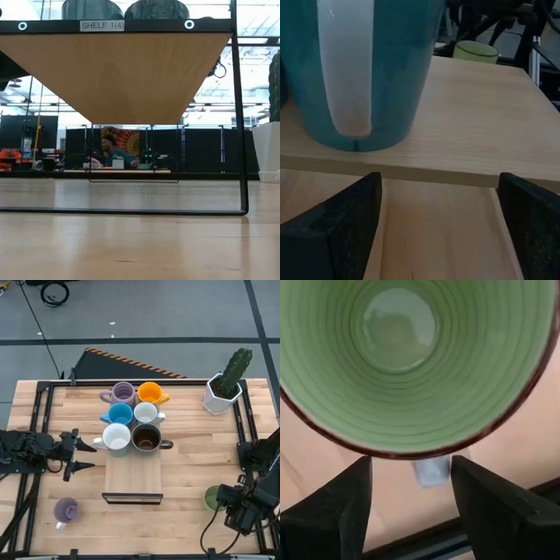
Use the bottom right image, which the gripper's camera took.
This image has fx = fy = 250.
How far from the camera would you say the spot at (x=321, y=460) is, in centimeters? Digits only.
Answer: 18.8
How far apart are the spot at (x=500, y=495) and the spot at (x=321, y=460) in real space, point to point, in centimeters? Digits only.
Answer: 15.2
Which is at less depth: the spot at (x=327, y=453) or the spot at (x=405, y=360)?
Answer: spot at (x=405, y=360)
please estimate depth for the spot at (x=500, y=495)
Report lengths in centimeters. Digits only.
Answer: 7.2
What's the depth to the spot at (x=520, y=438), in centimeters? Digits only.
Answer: 19.6
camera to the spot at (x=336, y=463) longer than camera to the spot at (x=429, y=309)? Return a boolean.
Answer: True
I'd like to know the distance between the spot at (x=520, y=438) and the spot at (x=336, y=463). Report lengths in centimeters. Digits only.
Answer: 14.0
